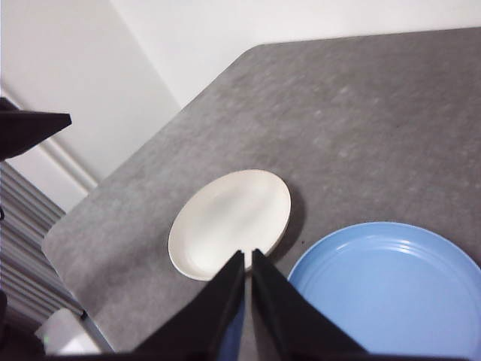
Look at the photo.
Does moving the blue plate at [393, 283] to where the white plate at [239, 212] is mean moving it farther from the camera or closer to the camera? Farther.
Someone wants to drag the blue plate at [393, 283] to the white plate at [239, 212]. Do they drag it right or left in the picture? Left.
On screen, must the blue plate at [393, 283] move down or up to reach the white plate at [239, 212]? Up.
